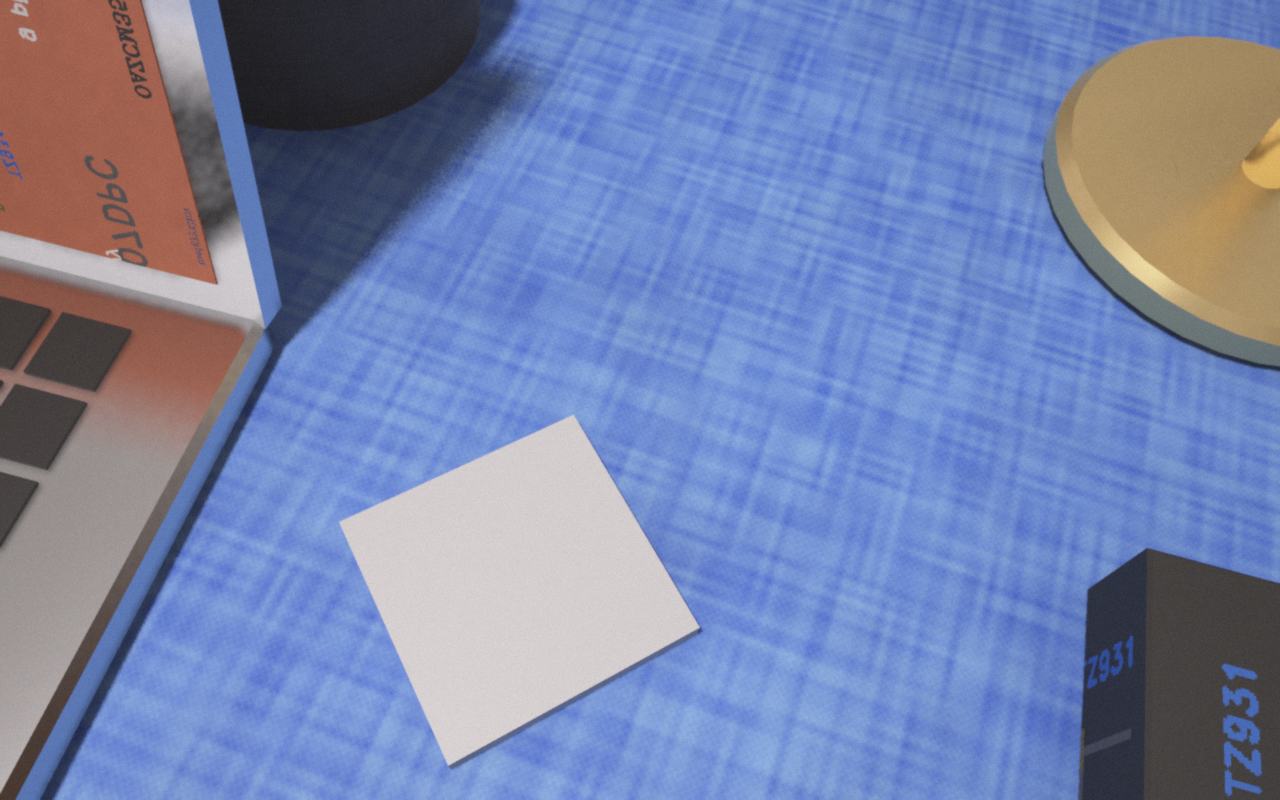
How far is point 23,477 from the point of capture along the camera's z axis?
0.200 metres

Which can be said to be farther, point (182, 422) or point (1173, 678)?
point (182, 422)

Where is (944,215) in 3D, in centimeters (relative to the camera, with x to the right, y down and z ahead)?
(8.2, -4.9, 26.6)

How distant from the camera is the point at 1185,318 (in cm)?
24.3

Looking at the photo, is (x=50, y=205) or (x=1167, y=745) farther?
(x=50, y=205)

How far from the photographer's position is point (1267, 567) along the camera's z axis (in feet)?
0.727

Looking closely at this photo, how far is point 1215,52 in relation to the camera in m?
0.283

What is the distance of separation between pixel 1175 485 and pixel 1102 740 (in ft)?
0.230

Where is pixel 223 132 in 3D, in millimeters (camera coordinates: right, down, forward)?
(-78, -50, 186)

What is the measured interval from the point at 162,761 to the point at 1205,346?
0.835 ft

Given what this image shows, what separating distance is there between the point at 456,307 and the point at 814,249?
9.3 centimetres

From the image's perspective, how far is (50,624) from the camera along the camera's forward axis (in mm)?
187

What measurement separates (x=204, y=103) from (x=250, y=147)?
85 mm

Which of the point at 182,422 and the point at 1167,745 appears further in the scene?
the point at 182,422

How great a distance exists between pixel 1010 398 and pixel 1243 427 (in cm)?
5.7

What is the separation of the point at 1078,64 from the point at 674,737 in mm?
232

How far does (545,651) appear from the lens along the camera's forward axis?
197 millimetres

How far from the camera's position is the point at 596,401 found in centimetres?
23.1

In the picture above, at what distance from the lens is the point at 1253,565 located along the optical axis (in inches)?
8.72

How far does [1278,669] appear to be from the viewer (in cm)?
18.2

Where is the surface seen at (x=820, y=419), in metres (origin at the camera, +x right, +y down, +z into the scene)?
(0.042, 0.005, 0.233)
